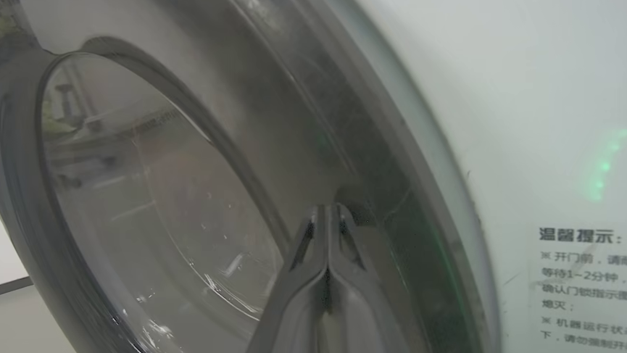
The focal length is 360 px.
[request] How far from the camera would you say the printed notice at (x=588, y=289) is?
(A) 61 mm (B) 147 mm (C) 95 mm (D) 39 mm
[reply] (C)
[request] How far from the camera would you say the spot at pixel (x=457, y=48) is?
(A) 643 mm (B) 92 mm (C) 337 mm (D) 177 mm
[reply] (B)
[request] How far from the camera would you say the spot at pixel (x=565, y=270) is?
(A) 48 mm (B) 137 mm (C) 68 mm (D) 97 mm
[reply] (D)
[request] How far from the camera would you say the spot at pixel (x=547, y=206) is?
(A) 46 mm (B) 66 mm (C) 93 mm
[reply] (C)
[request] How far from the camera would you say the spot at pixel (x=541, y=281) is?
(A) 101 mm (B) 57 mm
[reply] (A)
